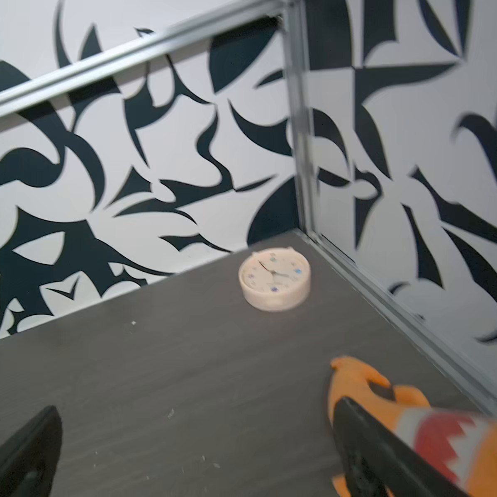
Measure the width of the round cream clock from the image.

122 millimeters or so.

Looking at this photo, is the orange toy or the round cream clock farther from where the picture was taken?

The round cream clock is deeper.

